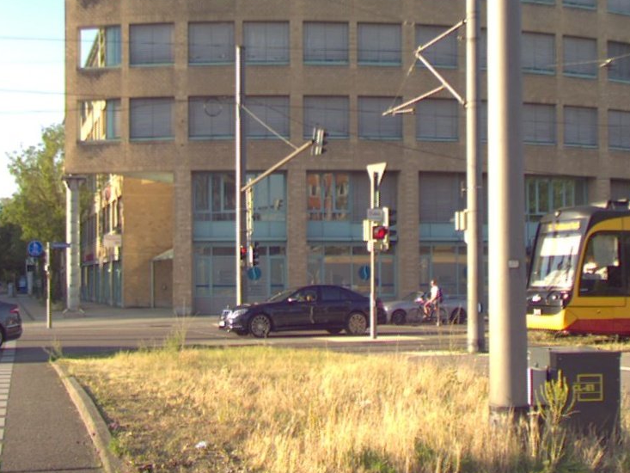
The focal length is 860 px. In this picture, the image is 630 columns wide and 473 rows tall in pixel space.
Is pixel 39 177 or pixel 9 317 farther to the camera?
pixel 39 177

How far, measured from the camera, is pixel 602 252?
2178 cm

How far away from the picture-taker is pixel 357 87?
137ft

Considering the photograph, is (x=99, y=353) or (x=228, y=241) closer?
(x=99, y=353)

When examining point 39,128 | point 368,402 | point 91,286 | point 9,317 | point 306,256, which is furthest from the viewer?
point 91,286

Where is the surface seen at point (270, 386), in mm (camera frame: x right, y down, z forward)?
(-600, 1915, 11244)

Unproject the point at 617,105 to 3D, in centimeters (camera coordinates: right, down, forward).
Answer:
(1563, -663, 4681)

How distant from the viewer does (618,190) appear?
47463 millimetres

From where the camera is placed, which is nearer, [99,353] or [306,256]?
[99,353]

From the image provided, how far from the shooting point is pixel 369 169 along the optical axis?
137 ft

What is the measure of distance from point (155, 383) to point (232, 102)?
101 ft

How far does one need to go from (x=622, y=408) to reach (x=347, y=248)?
115ft

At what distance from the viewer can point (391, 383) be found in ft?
35.3

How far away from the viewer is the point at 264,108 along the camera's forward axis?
41.3 m

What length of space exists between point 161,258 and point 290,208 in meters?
13.5

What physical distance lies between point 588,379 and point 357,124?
116ft

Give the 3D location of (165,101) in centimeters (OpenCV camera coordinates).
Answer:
(-729, -636, 4104)

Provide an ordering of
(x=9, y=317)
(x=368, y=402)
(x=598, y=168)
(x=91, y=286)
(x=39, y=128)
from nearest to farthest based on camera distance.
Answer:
(x=368, y=402) < (x=9, y=317) < (x=598, y=168) < (x=39, y=128) < (x=91, y=286)

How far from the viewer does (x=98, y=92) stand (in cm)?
4102

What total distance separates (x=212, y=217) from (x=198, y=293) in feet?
12.1

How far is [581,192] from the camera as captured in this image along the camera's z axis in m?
47.5

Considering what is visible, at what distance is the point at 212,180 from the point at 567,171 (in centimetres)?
1805

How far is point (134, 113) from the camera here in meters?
41.1
